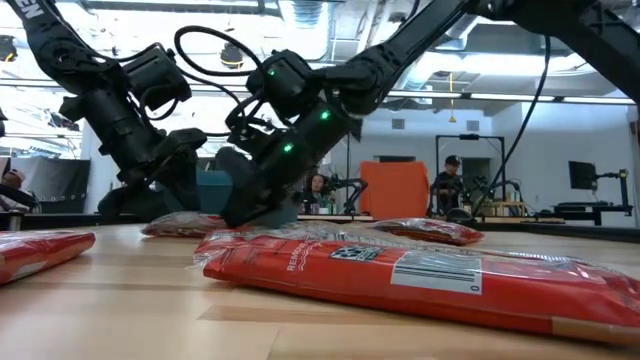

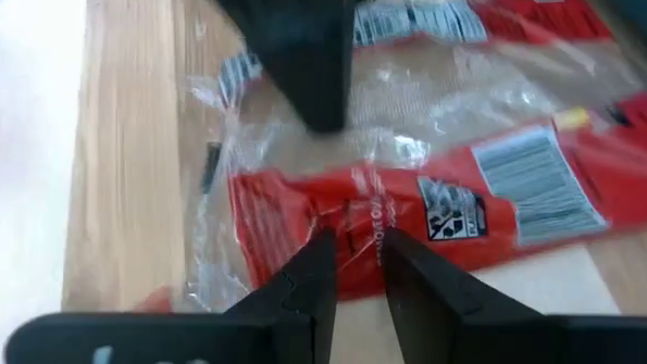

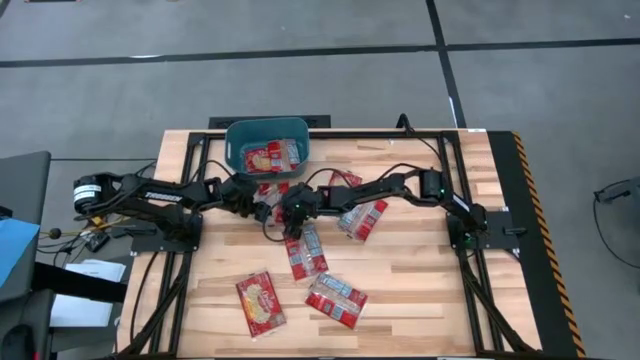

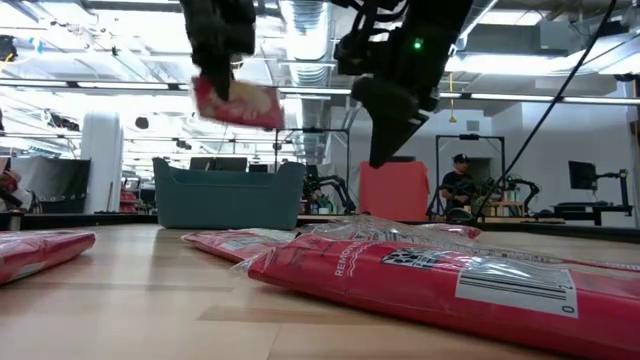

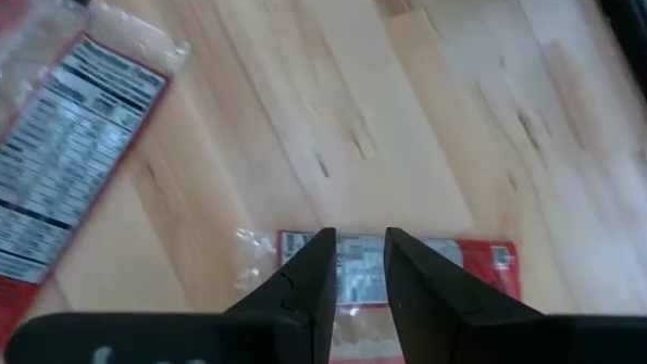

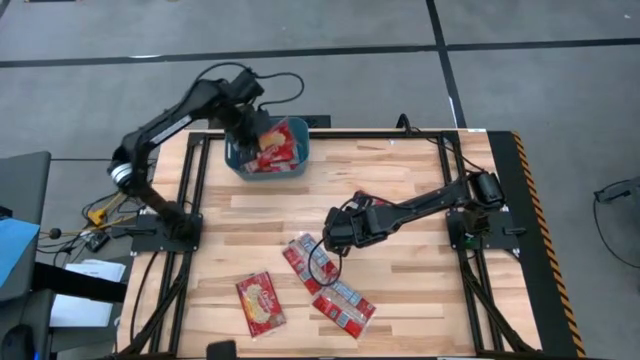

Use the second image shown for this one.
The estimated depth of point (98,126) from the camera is 15.4cm.
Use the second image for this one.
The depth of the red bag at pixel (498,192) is 11.4cm.
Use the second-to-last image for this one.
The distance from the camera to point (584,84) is 29.2cm.
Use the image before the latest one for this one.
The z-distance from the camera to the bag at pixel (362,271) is 19.8cm.
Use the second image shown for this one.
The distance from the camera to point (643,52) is 14.4cm.
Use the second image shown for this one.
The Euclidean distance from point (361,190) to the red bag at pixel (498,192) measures 4.5cm.
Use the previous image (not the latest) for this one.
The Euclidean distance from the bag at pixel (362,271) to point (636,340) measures 16.6cm.
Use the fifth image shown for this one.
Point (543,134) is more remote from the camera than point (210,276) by 9.2cm.
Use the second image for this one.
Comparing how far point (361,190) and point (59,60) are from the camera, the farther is point (59,60).
